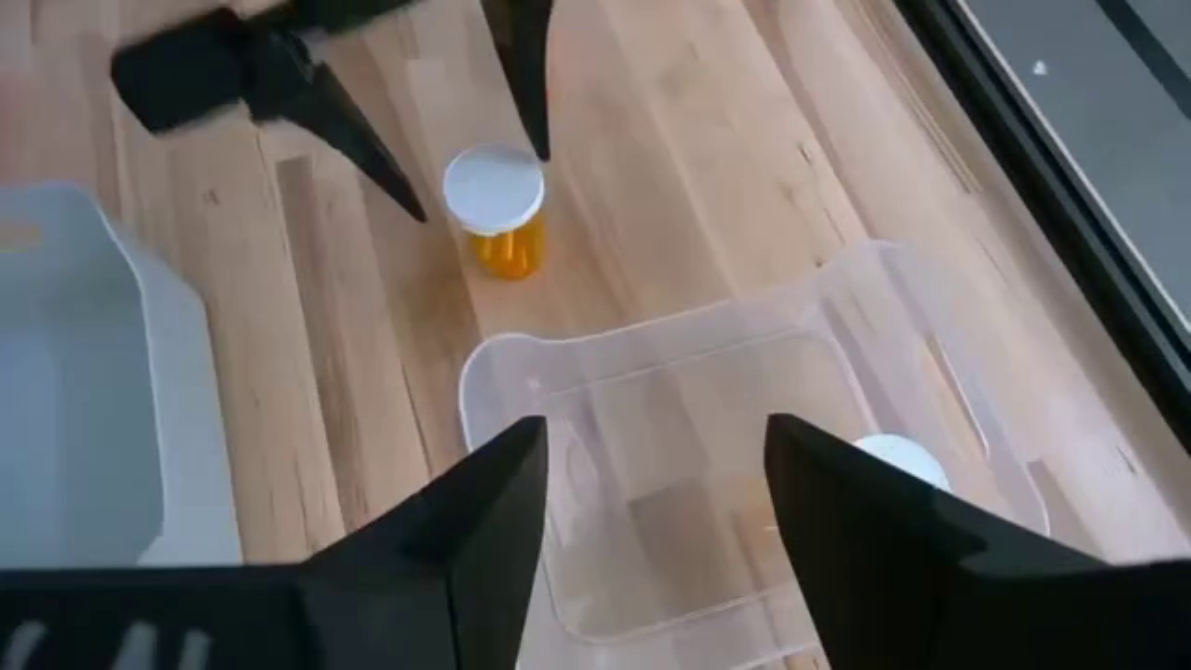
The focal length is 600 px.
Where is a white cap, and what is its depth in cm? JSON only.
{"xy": [494, 179], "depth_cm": 27.0}
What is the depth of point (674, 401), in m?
0.309
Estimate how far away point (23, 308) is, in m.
0.294
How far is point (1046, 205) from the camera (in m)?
0.339
